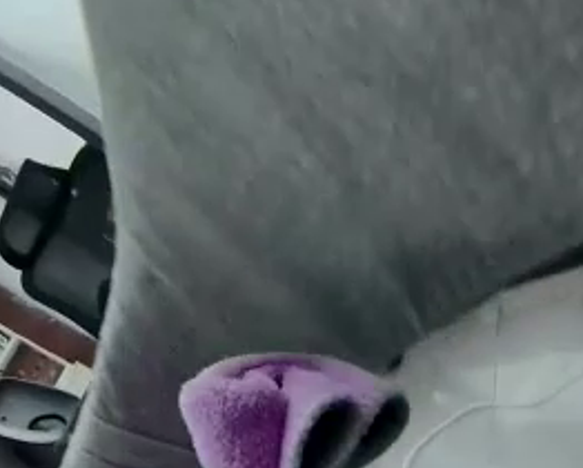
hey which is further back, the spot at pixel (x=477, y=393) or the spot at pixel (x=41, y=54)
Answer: the spot at pixel (x=41, y=54)
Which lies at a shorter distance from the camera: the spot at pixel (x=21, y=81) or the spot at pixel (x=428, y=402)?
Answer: the spot at pixel (x=428, y=402)
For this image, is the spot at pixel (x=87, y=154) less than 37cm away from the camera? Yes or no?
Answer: no
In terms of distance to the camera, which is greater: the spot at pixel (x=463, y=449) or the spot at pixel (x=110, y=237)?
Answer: the spot at pixel (x=110, y=237)
